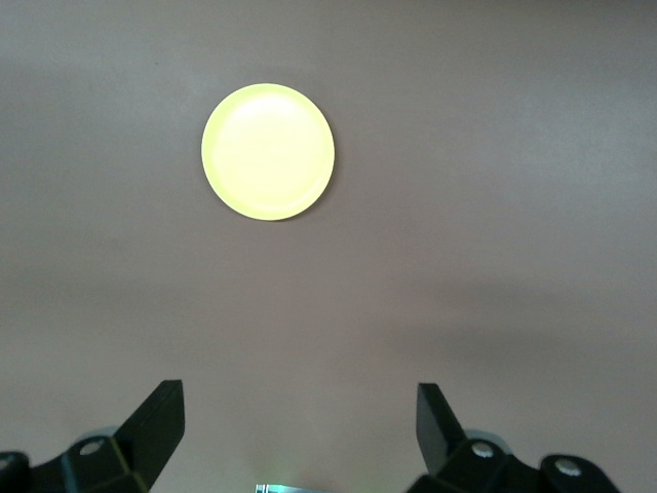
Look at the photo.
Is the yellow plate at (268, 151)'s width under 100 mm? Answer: nope
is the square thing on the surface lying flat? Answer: it looks like it's lying flat, but it's round rather than square.
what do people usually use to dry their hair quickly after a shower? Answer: a hair dryer
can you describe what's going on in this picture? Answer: a pale yellow disc, maybe a plate, sits on a plain grey-brown surface. two black gripper fingers reach in from the bottom corners, and a bit of something teal shows at the bottom edge between them. the gripper isn't holding the disc.
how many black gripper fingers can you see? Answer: there are two black gripper fingers.
